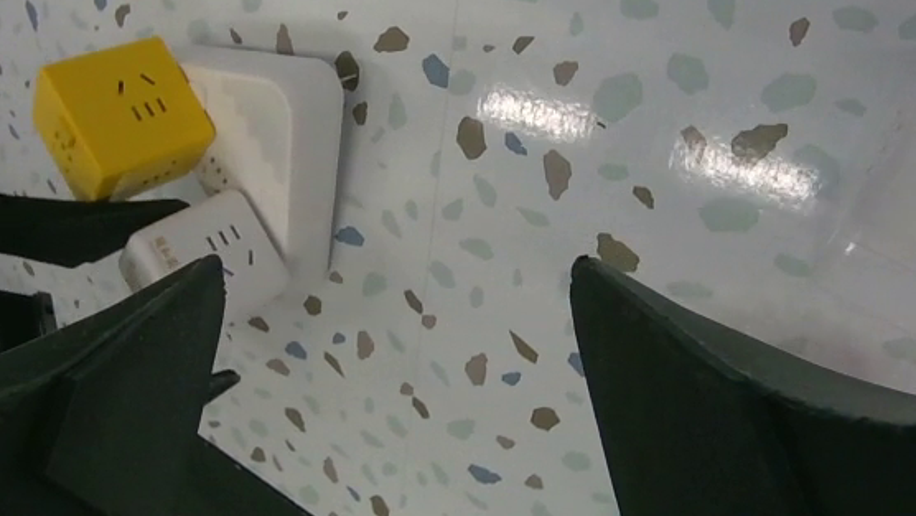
If this photo were mirrored horizontally, on which side of the gripper would the white power strip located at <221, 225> appear, left or right?
Right

Which sideways error, left or right from the camera's view, does the gripper have when the white power strip is the reference?
Right

After applying np.flipud to the image, which would appear higher, the yellow cube located at <122, 124> or the white power strip?
The white power strip

If the yellow cube located at <122, 124> were moved to the opposite side of the gripper, would it then be to the right of the gripper from the camera's view?
Yes

